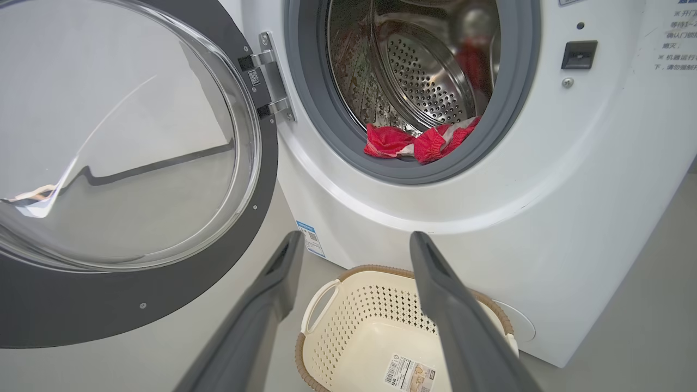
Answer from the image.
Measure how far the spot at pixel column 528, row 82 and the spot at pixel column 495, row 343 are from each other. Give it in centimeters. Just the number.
28.7
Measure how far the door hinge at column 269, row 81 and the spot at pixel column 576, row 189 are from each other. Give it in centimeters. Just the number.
45.1
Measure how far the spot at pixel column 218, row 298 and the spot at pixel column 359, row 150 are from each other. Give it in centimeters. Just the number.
56.0
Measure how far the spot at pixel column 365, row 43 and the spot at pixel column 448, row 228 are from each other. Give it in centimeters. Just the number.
54.7
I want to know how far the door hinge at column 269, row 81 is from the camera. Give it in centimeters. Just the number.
44.3
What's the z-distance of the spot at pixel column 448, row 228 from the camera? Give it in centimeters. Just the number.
40.2
